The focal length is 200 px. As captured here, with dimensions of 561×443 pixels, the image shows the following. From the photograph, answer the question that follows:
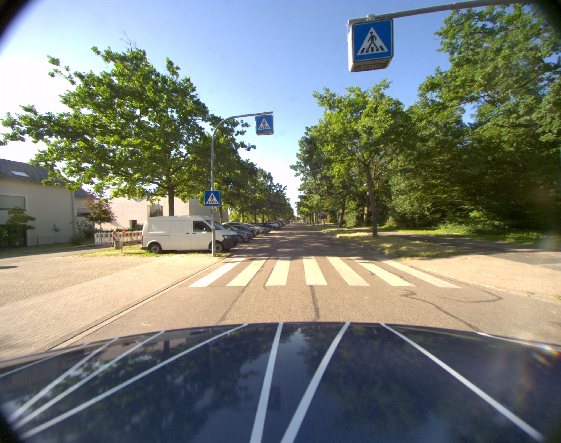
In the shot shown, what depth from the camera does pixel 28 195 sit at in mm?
20836

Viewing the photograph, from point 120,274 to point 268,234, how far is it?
20.7 meters

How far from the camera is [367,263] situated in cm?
777

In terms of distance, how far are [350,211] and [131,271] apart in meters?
35.5

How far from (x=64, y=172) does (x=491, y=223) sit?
102 ft

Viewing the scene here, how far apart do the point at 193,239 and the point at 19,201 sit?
81.1 feet

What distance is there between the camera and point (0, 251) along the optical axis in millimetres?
16795

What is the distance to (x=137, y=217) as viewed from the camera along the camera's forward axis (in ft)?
146

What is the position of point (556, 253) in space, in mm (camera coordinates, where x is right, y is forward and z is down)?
(10639, 7626, 1155)

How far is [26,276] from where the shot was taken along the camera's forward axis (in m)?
7.03

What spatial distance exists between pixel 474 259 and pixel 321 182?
78.4ft

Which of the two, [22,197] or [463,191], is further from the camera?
[22,197]

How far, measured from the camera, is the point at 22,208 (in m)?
20.5

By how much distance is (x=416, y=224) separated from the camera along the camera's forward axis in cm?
2309

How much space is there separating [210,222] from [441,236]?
640 inches

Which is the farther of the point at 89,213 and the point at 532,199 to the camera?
the point at 89,213

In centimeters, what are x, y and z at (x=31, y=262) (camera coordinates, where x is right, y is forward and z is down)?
(-1253, 987, 193)

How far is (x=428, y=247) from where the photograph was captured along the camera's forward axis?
9.84m

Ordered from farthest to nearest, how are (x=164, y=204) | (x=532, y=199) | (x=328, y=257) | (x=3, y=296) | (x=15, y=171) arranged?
(x=164, y=204)
(x=15, y=171)
(x=532, y=199)
(x=328, y=257)
(x=3, y=296)

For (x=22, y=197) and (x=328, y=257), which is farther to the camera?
(x=22, y=197)

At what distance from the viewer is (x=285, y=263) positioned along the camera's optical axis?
7849mm

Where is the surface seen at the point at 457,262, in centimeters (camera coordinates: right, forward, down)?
(655, 734, 143)

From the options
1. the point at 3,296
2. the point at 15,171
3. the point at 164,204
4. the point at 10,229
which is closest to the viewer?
the point at 3,296
